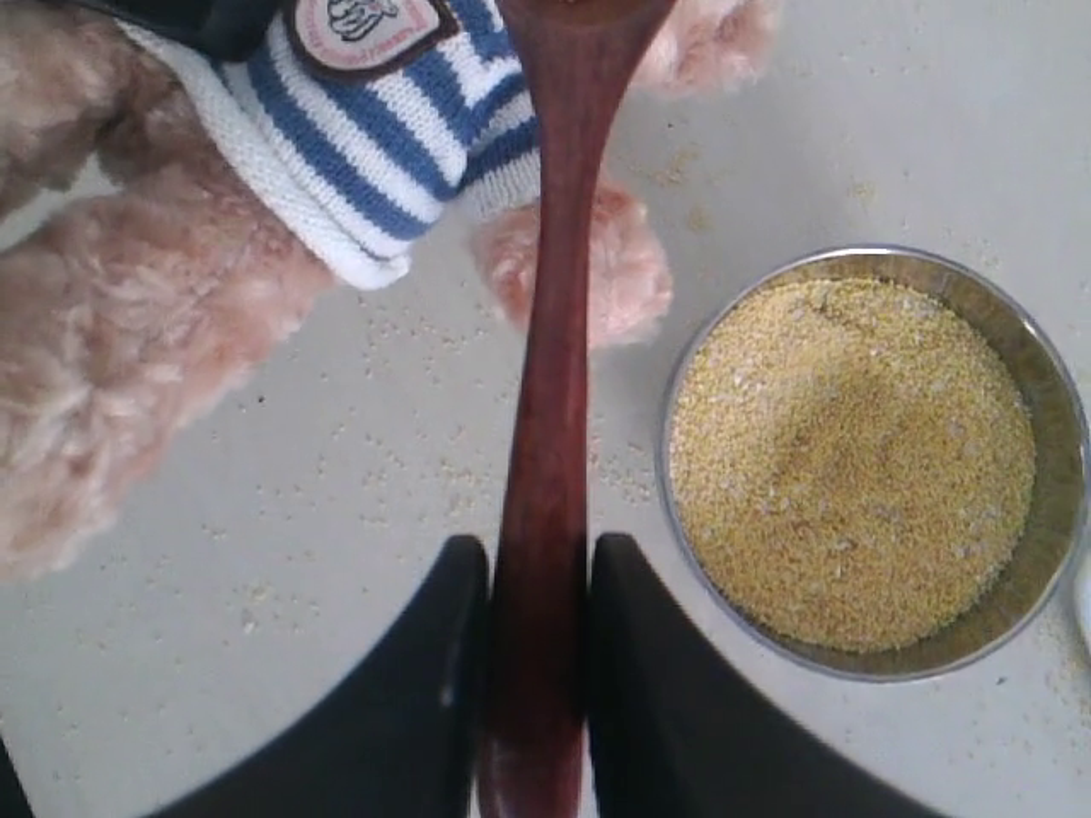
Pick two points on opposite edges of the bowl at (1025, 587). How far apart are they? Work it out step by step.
True span: about 13.7 cm
Opposite edges: (711, 593), (1046, 337)
Span in pixels = sqrt((1046 - 711)^2 + (593 - 337)^2) = 422 px
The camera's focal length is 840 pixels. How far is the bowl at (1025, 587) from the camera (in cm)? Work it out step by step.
Depth = focal length * true span / span in pixels = 840 * 13.7 / 422 = 27.3 cm
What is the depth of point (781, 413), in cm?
30.2
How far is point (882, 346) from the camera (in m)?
0.301
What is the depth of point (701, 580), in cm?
26.5
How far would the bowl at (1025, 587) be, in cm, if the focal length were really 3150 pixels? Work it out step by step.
Depth = focal length * true span / span in pixels = 3150 * 13.7 / 422 = 102.3 cm
